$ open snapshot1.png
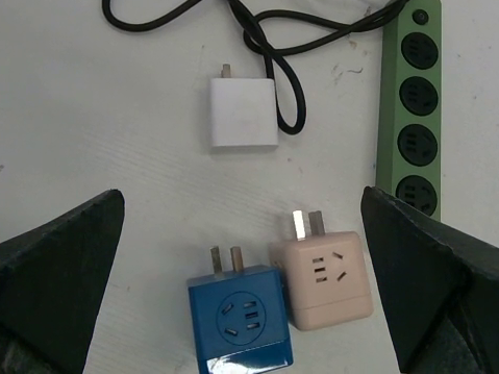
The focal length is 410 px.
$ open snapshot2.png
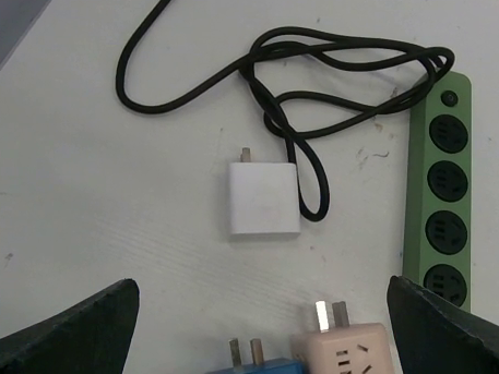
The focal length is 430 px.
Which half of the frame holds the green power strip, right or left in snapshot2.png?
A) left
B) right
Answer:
B
